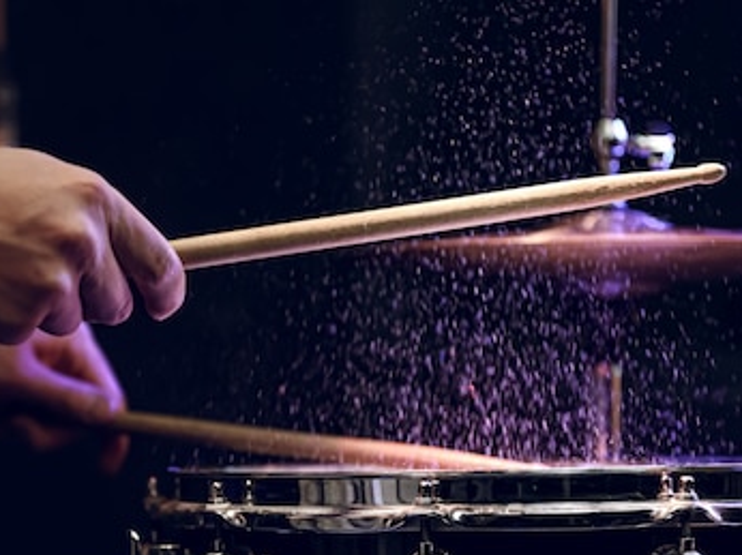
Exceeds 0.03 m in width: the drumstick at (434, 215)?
No
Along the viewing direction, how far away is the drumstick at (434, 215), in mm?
About 1305 mm from the camera.
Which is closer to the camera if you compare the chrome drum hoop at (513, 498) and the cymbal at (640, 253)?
The chrome drum hoop is closest.
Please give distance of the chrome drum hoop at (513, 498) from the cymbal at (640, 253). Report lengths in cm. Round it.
Roughly 28 cm.
